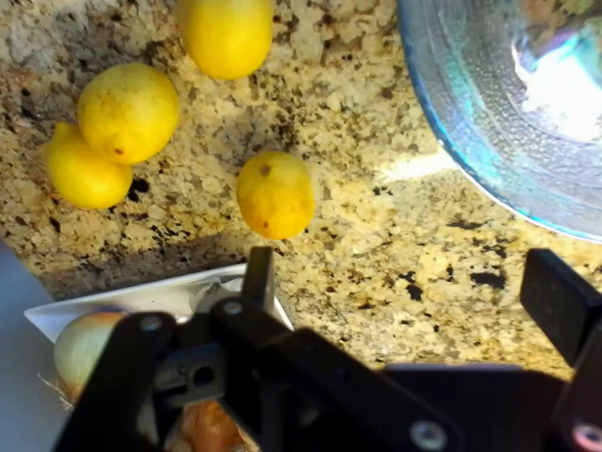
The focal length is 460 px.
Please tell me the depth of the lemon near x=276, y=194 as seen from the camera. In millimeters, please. About 318 mm
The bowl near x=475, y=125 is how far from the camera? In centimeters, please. About 24.1 cm
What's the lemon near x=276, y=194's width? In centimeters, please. About 5.6 cm
